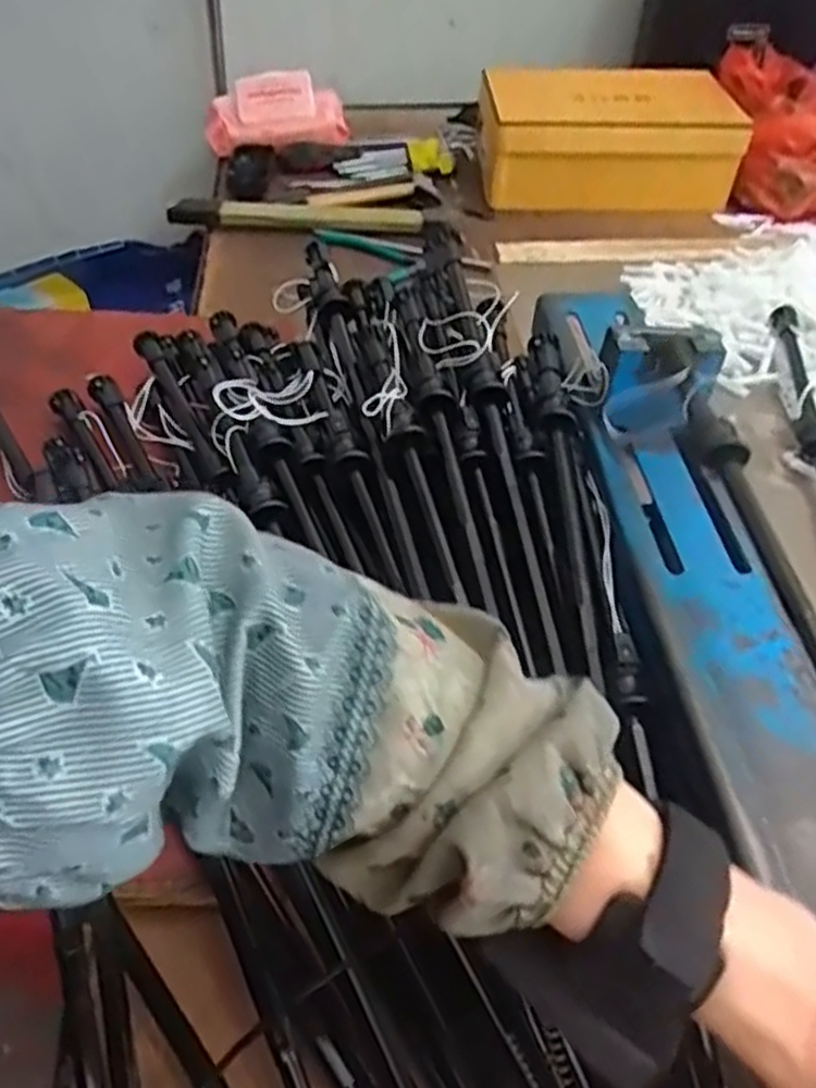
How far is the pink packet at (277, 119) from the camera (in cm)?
108.6
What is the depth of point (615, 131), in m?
0.945
